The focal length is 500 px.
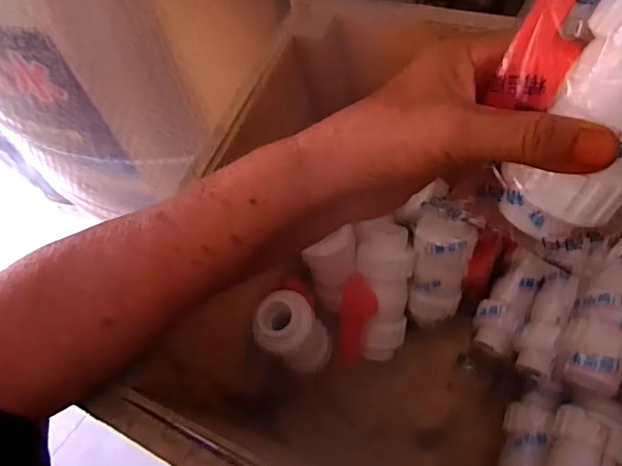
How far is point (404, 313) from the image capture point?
465 mm

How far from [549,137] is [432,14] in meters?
0.18

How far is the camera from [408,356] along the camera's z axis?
0.48 metres

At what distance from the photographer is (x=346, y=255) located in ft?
1.47

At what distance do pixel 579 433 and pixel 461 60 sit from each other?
28.1 centimetres

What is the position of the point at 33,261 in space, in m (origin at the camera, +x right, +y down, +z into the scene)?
(-0.129, 0.013, 0.235)

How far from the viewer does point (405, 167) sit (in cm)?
20.6

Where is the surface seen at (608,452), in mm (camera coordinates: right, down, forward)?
(202, 149, 342)

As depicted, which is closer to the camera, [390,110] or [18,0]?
[390,110]

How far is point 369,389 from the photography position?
0.47 m

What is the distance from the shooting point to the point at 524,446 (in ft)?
1.28

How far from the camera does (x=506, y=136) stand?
0.19 metres

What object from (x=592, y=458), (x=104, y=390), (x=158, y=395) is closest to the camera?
(x=104, y=390)

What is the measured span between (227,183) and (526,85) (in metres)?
0.13

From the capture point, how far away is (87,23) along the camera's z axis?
0.47 metres

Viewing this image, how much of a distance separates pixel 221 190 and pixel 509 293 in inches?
12.57

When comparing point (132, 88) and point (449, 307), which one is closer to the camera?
point (449, 307)

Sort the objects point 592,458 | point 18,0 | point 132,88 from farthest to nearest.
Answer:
point 132,88, point 18,0, point 592,458

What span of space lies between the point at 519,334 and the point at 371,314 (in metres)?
0.12

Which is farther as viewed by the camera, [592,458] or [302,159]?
[592,458]

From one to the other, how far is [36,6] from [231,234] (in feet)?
1.15

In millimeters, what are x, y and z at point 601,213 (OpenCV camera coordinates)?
(119, -8, 207)

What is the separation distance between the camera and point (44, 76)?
0.42m
